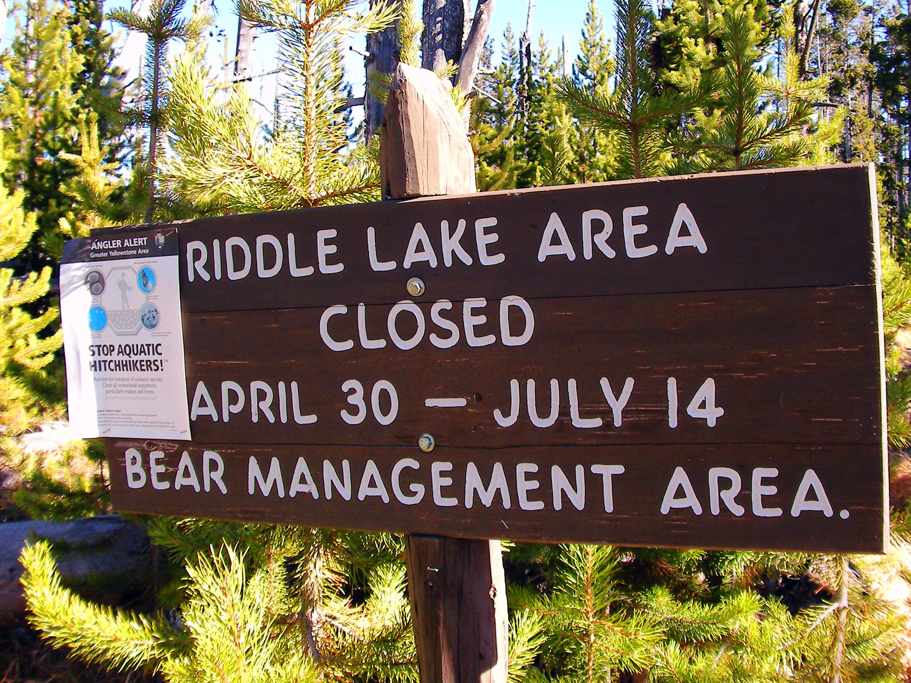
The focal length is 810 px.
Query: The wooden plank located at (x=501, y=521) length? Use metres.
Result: around 0.938 m
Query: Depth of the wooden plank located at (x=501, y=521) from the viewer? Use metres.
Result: around 1.008 m
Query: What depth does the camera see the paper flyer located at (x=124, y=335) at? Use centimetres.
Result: around 114.7 cm
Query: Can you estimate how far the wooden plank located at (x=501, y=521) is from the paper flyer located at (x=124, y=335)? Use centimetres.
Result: around 59.3 cm
